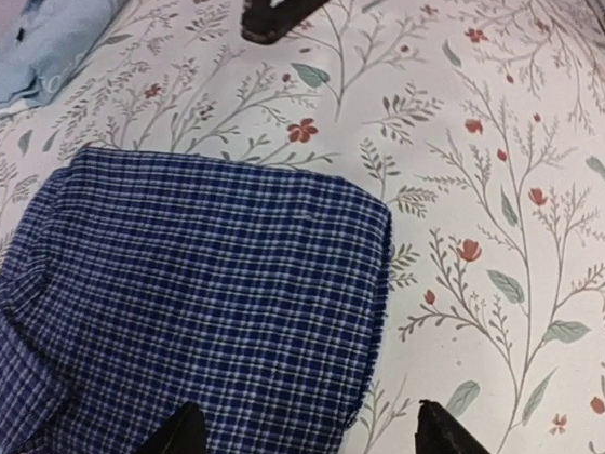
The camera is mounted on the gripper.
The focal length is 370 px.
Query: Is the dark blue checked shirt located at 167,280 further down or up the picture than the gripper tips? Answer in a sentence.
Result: The dark blue checked shirt located at 167,280 is further up in the picture.
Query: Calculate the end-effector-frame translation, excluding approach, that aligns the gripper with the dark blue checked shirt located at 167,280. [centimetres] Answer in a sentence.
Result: To point right at the dark blue checked shirt located at 167,280, I need to shift 6.3 cm to the left and 0.3 cm up.
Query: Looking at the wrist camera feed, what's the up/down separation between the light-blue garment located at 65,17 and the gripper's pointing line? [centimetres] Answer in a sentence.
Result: Seen from the wrist camera, the light-blue garment located at 65,17 sits off the gripper axis vertically, at 16.8 cm up.
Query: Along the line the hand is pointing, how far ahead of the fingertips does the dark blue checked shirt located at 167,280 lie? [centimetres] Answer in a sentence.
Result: The approach depth from the fingertips to the dark blue checked shirt located at 167,280 is about 6.7 cm.
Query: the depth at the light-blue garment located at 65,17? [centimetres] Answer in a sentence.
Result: The image puts the light-blue garment located at 65,17 at a depth of 27.0 cm.
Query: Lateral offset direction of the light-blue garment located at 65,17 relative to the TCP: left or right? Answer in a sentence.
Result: Horizontally, the light-blue garment located at 65,17 is offset from the gripper to the left.
